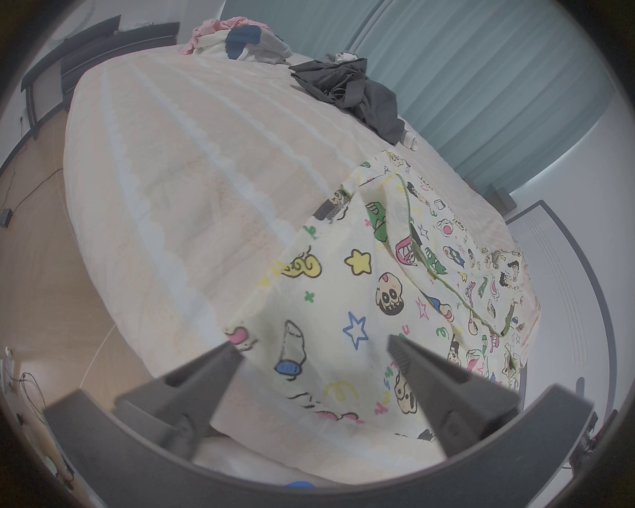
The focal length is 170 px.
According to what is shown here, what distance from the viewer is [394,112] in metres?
0.34

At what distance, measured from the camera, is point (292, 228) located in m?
0.13

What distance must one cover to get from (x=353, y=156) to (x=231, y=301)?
0.25m

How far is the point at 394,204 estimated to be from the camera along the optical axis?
0.15 meters

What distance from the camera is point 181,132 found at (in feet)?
0.41

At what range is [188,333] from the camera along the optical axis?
7.7cm

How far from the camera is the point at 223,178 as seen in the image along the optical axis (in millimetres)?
124

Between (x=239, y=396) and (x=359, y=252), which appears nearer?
(x=239, y=396)

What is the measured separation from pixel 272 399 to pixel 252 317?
51mm

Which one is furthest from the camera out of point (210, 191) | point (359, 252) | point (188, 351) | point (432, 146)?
point (432, 146)

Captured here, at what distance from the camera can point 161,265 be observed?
0.08 meters

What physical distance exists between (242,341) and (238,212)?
3.46 inches

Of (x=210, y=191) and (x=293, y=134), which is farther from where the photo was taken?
(x=293, y=134)

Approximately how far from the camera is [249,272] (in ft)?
0.34

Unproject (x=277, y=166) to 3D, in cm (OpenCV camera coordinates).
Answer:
(-3.9, -8.6, 15.6)

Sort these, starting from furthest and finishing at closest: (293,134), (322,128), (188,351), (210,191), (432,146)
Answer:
(432,146), (322,128), (293,134), (210,191), (188,351)

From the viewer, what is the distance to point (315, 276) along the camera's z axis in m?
0.12

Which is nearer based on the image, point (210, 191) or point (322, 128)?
point (210, 191)

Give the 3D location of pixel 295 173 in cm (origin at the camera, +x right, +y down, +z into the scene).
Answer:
(-2.2, -8.0, 16.2)

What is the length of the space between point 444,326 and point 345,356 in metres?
0.13

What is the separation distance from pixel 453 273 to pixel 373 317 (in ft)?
0.61

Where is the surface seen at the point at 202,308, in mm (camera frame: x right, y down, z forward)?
(-66, 31, 85)

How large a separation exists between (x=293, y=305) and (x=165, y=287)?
0.08 m
